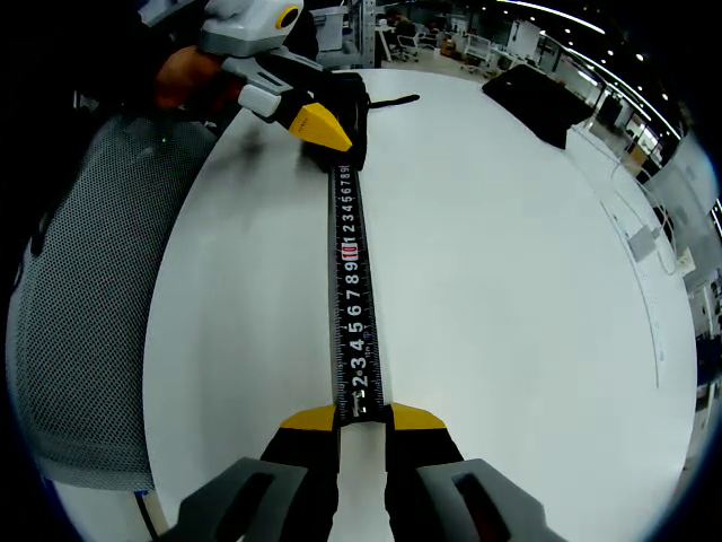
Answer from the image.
Prompt: distance from camera to point x=403, y=201? No need to be exact. Tell me briefly.
Response: Approximately 182 mm.

Prompt: Depth estimate for point x=345, y=338, please. No need to be exact. Tell me briefly.
Response: 120 mm.

Prompt: Would you say point x=317, y=208 lies more than 280 mm from where the camera is? (Y/N)
Response: N

Prompt: Can you tell if point x=311, y=242 is closer to the camera than point x=521, y=388? (Y/N)
Response: N

Prompt: If I'm looking through this camera, how far away is point x=457, y=210? No need to be exact. Tell me briefly.
Response: Depth: 178 mm.

Prompt: Report the depth value at point x=406, y=413. No need to be exact. Tell me briefly.
Response: Depth: 92 mm.

Prompt: what's the real distance point x=457, y=210 to point x=345, y=338
No need to be exact. Tell me briefly.
Response: I get 136 mm.

